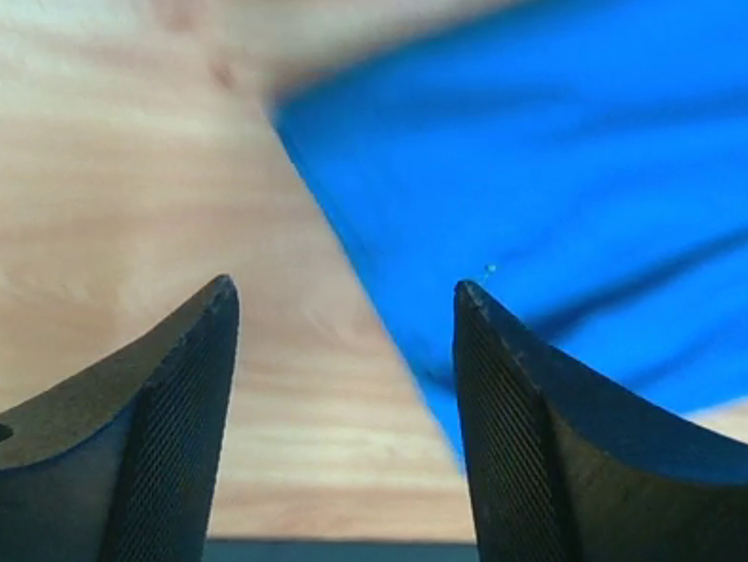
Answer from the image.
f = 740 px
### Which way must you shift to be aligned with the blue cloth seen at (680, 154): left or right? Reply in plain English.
With respect to the fingers, the blue cloth seen at (680, 154) is located on the right.

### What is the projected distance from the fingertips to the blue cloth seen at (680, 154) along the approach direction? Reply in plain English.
Only counting the approach direction, the blue cloth seen at (680, 154) is forward of the fingertip plane by 0.088 m.

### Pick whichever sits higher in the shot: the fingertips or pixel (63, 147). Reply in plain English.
Pixel (63, 147) is higher in the shot.

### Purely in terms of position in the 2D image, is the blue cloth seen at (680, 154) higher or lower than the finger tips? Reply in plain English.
In the 2D image, the blue cloth seen at (680, 154) appears higher than the finger tips.

